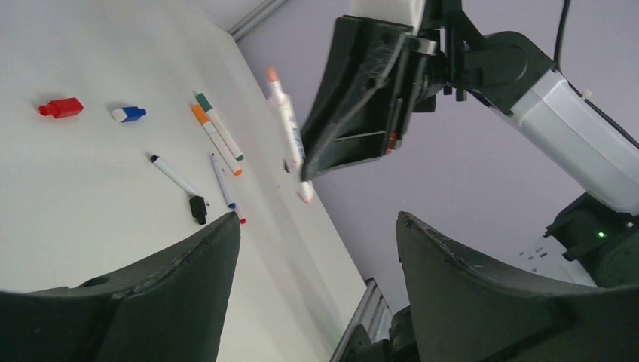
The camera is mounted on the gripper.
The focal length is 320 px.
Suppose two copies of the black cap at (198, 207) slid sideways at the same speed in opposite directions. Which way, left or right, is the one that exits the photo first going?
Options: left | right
left

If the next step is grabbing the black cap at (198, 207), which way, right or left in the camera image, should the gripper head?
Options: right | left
left

